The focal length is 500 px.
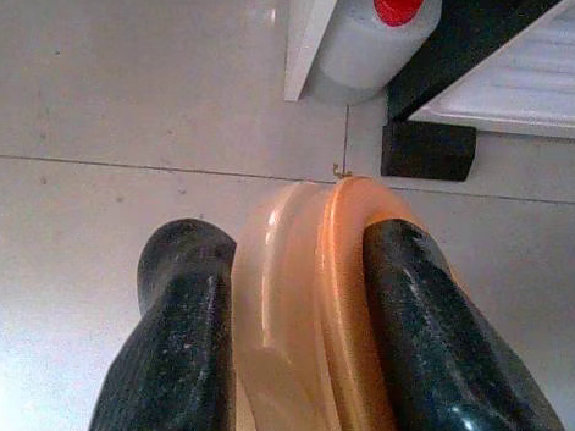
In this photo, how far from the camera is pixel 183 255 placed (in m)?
0.09

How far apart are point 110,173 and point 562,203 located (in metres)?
0.60

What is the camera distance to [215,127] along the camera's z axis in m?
0.65

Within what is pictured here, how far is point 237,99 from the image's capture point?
0.65 m

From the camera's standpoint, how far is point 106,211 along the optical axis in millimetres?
636

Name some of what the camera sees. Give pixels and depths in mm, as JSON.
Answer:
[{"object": "orange plate", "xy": [335, 346], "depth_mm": 72}]

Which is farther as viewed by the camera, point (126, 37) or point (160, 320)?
point (126, 37)

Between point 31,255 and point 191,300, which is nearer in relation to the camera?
point 191,300

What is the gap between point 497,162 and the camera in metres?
0.68

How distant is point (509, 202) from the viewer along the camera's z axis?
26.75 inches

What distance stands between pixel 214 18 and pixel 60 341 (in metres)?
0.47

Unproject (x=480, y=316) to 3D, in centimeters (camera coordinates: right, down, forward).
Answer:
(2.6, 1.4, 6.9)

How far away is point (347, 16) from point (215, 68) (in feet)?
0.72

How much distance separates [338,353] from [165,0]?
2.214ft

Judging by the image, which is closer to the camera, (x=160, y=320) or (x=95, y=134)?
(x=160, y=320)

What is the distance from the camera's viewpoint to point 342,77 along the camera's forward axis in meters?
0.60

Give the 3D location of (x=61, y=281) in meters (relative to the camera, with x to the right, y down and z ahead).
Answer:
(-0.291, 0.086, 0.627)

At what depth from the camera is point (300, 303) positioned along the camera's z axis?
3.09 inches
